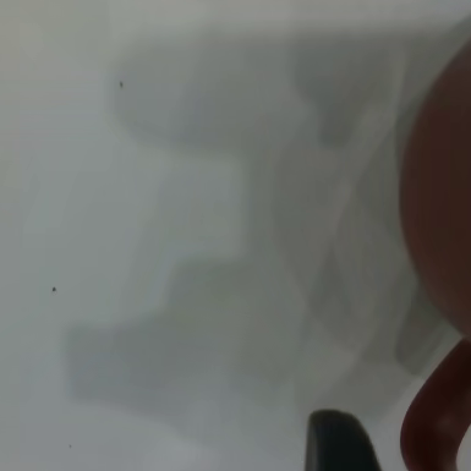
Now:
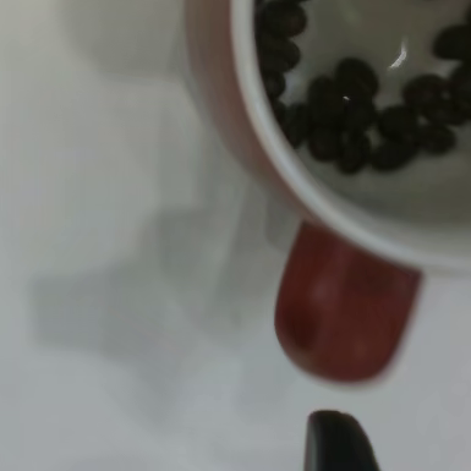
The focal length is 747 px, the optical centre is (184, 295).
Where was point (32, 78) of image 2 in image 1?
out of view
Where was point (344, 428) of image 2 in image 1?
on the gripper
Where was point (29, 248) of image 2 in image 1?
out of view
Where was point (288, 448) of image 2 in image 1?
out of view
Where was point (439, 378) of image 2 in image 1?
out of view
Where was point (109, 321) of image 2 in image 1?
out of view
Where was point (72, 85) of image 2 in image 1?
out of view
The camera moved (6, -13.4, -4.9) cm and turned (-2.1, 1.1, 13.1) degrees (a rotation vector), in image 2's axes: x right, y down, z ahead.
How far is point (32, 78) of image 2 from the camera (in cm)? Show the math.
Same point in image 1: out of view, so can't triangulate
Estimated depth ~ 21.2 cm
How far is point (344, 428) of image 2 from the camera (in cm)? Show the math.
Same point in image 1: it moves with the camera, so can't triangulate
Estimated depth ~ 11.6 cm
